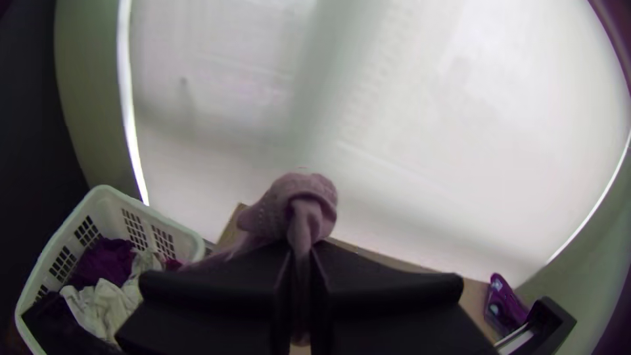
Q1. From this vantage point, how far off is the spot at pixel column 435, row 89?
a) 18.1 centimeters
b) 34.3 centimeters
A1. b) 34.3 centimeters

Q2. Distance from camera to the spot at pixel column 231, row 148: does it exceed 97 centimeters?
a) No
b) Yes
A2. a) No

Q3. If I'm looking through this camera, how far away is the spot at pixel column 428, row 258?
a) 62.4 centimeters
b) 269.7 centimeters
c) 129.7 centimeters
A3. a) 62.4 centimeters

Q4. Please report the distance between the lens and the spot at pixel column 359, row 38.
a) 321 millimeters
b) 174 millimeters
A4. a) 321 millimeters

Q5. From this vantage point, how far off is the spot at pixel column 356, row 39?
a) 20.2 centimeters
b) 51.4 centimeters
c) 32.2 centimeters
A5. c) 32.2 centimeters

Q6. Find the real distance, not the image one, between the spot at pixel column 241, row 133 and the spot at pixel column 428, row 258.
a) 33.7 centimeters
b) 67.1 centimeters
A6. b) 67.1 centimeters

